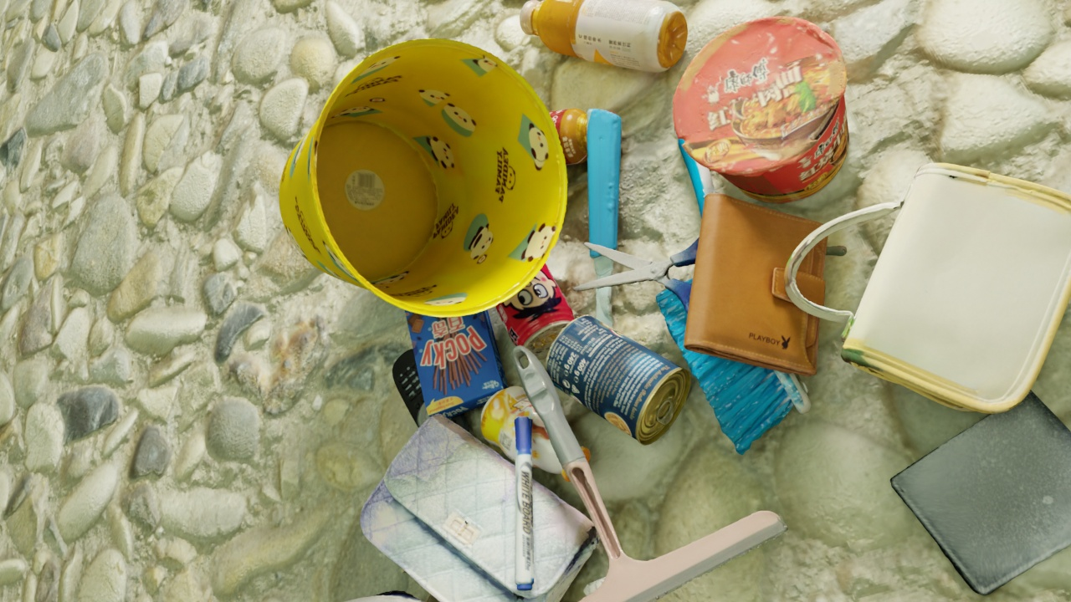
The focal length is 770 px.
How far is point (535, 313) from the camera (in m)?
0.727
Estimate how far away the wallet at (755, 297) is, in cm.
61.0
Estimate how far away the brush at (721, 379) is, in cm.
68.4
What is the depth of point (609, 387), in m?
0.650
